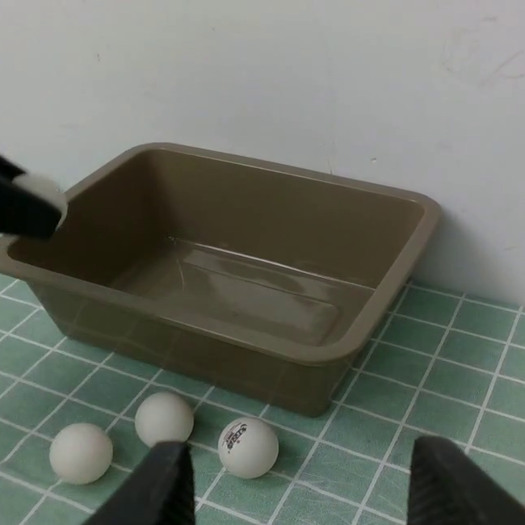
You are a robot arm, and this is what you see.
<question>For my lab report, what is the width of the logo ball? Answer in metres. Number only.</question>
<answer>0.041</answer>
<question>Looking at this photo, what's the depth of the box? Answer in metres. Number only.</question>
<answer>0.482</answer>
